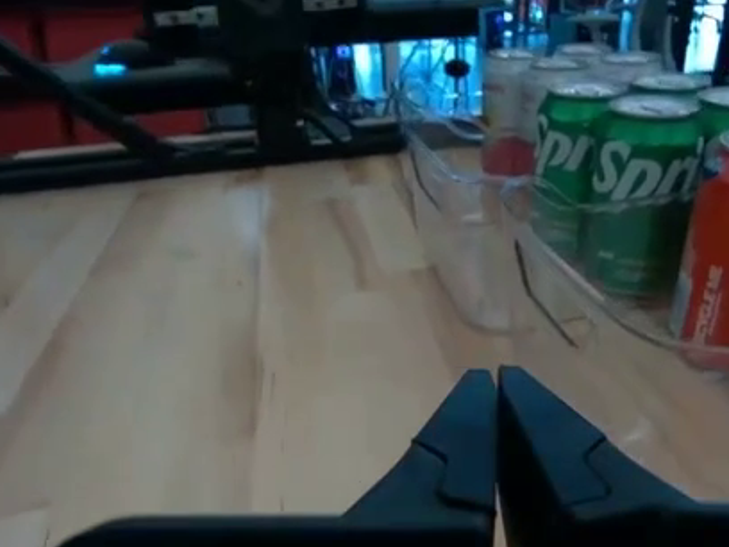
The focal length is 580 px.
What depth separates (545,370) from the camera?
13.01 inches

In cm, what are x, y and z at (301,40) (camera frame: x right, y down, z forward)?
(-5.4, -20.4, 52.6)

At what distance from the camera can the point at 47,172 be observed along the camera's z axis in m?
0.706

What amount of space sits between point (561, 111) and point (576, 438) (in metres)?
0.366

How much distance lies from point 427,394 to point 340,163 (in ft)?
1.433

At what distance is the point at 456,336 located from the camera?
372 millimetres

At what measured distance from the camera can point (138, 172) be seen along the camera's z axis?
2.334 feet

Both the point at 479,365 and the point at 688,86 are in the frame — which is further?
the point at 688,86

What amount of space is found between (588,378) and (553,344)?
0.036 meters

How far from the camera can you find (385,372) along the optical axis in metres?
0.347

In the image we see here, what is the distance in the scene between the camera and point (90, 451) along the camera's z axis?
31.4 cm

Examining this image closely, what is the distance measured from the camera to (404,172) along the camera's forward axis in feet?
2.174

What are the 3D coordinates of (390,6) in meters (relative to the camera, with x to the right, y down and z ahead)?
(0.048, -0.463, 1.026)

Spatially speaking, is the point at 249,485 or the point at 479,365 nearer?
the point at 249,485

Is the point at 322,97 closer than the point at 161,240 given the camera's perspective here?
No

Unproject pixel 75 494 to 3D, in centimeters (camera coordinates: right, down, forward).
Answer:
(-13.7, 10.6, 28.9)

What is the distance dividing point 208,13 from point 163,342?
288 mm

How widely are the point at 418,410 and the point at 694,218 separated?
183 mm

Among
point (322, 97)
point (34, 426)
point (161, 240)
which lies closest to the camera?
point (34, 426)

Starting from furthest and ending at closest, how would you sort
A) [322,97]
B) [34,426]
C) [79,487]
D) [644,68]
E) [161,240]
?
[322,97] > [161,240] > [644,68] > [34,426] > [79,487]

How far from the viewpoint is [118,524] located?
0.123 feet

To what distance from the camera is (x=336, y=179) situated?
2.157 ft

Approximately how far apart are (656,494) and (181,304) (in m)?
0.417
